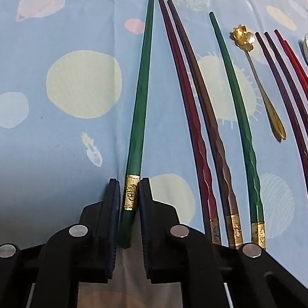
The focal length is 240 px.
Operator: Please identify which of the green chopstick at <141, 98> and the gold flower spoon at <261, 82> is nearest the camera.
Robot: The green chopstick
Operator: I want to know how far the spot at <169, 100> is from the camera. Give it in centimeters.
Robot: 15.6cm
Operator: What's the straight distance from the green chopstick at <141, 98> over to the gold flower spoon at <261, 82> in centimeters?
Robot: 11.9cm
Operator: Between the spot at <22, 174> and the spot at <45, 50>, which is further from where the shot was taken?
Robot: The spot at <45, 50>
